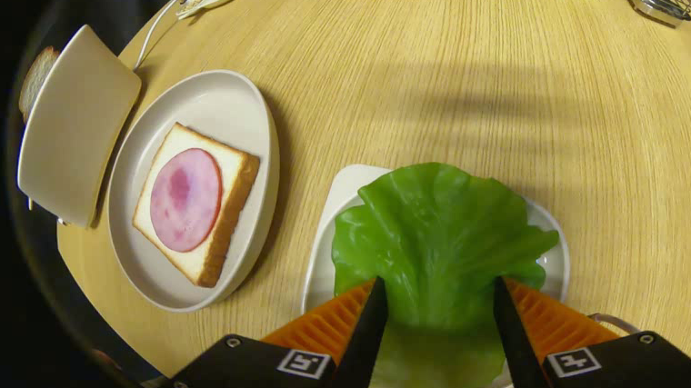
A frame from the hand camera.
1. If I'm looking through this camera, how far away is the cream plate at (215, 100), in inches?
approximately 9.6in
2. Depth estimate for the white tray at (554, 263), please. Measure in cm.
approximately 13.4cm
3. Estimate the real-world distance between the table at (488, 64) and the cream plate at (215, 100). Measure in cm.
approximately 23.7cm
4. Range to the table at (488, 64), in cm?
approximately 19.1cm
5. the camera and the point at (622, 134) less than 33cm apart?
yep
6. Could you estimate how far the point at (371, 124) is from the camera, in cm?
approximately 20.6cm
